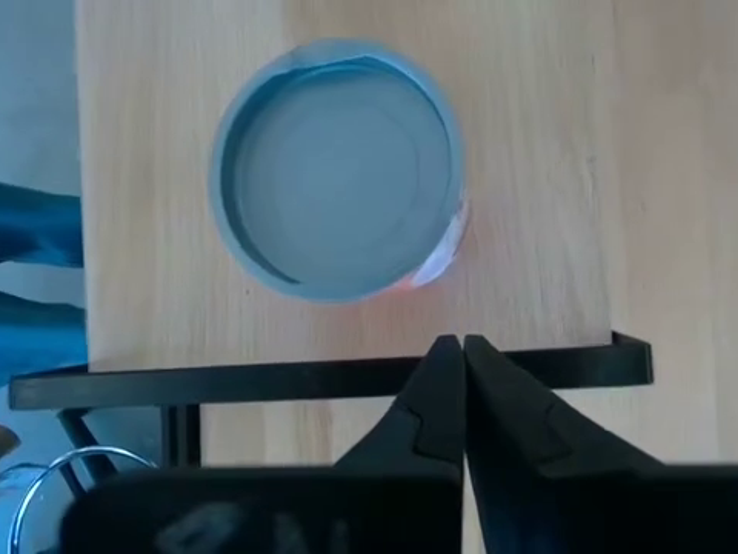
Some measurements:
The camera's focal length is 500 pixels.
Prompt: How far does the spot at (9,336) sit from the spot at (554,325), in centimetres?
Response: 87.8

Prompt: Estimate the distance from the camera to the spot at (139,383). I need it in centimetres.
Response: 16.5

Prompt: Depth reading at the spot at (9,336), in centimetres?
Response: 79.4

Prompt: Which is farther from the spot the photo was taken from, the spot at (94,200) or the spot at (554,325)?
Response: spot at (94,200)

